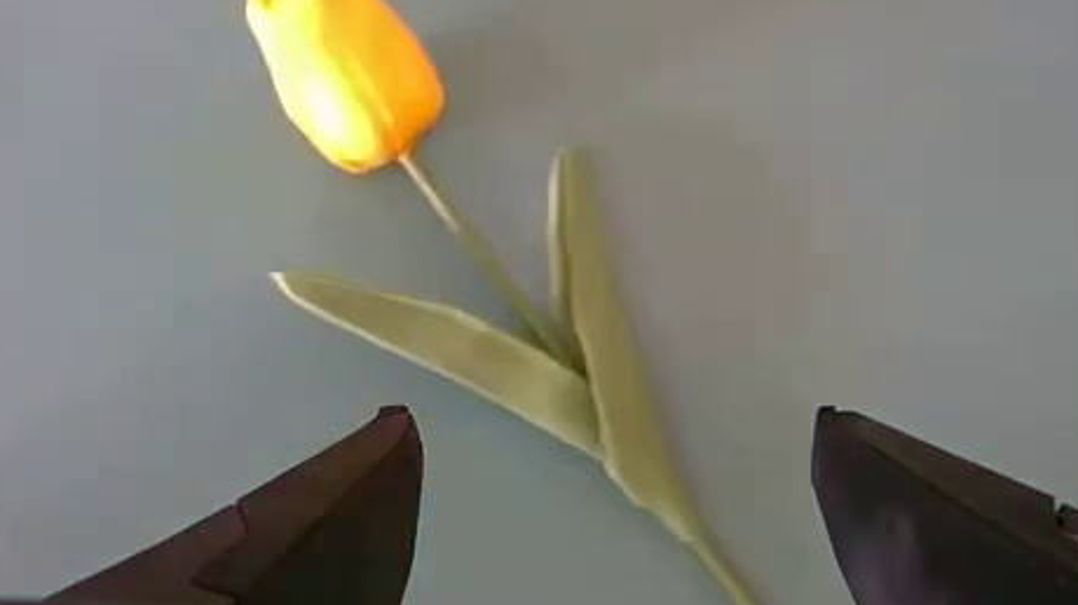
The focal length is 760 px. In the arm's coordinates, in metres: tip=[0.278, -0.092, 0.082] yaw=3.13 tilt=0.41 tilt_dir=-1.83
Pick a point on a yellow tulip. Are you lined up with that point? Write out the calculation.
Yellow tulip: at (357, 85)
Where the gripper would land: (563, 401)
Error right in the image ≈ -0.047 m
Error up in the image ≈ 0.071 m
Image right, in the arm's axes = (cos(yaw), sin(yaw)) = (cos(3.13), sin(3.13)) = (-1.000, 0.012)
Image up, in the arm's axes = (-sin(yaw), cos(yaw)) = (-0.012, -1.000)
Move = error right × image right + error up × image up = -0.047 × (-1.000, 0.012) + 0.071 × (-0.012, -1.000) = (0.046, -0.072) m
Goal = tip + move = (0.278, -0.092) + (0.046, -0.072) = (0.324, -0.164) m
Length of the move = √(0.046² + (-0.072)²) = 0.085 m
Lined up (within 0.02 m)? 0.085 ≥ 0.02, so no
